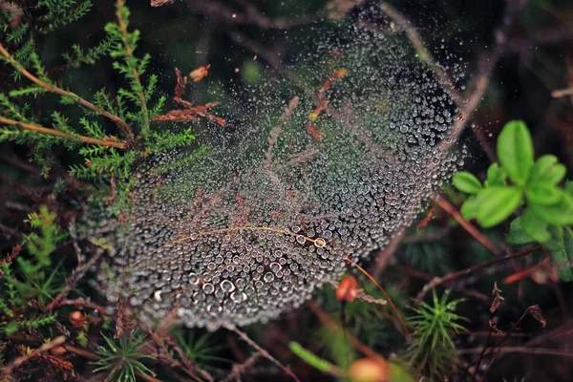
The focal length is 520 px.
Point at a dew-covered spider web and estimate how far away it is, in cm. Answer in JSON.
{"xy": [286, 185], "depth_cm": 16.9}
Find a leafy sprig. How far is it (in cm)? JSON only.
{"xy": [523, 197], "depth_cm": 12.7}
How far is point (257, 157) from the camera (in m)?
0.17
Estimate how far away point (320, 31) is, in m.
0.18
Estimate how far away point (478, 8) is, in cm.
17.4
